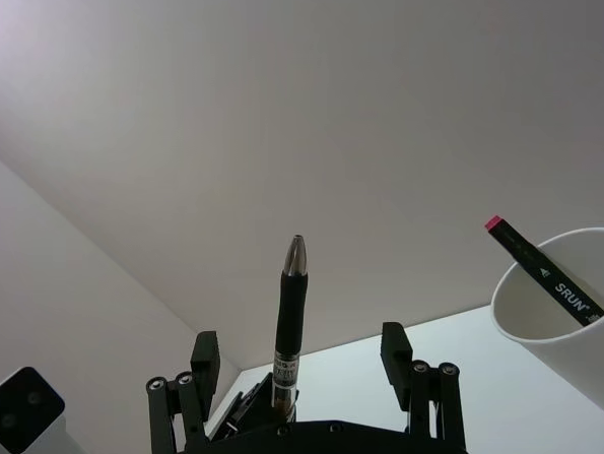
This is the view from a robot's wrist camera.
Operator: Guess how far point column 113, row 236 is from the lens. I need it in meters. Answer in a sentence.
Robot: Point column 113, row 236 lies at roughly 0.785 meters from the camera.
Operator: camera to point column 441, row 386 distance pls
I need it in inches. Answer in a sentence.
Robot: The distance between the lens and point column 441, row 386 is 5.7 inches.
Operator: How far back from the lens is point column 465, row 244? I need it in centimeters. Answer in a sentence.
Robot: The distance from the camera to point column 465, row 244 is 43.5 centimeters.
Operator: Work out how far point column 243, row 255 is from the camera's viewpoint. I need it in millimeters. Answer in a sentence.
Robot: Seen from the camera, point column 243, row 255 lies at a depth of 630 millimeters.
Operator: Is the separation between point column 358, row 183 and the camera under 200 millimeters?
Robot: No
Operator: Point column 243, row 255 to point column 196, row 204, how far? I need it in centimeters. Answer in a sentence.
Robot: Point column 243, row 255 and point column 196, row 204 sit about 10.8 centimeters from each other.
